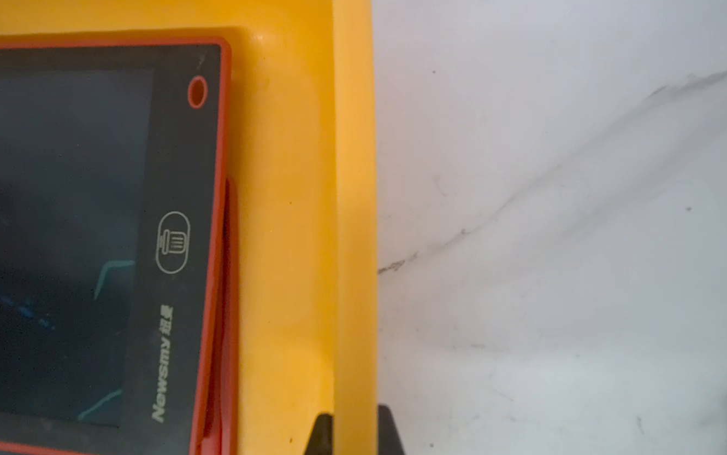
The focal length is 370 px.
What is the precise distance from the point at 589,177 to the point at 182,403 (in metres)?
0.159

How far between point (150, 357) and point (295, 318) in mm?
49

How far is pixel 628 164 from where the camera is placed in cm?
13.8

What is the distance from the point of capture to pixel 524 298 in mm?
136

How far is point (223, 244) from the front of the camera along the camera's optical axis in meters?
0.129

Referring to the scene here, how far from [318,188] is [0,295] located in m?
0.120

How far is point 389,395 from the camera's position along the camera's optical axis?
0.445 feet

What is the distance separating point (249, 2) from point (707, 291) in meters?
0.185

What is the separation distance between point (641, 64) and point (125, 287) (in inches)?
7.77

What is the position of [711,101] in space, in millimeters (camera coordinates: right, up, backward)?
(123, 41, -138)

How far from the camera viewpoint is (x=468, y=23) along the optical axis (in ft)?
0.472

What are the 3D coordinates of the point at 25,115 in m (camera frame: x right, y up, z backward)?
(-0.126, 0.039, -0.129)

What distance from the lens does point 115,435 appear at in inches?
4.59

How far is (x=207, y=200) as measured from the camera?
12.1 centimetres

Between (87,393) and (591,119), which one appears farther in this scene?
(591,119)

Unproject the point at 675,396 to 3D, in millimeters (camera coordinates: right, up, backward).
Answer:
(106, -54, -131)

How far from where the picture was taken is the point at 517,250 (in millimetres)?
137

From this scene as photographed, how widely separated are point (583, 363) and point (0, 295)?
0.684ft

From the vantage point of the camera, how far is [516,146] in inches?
5.50
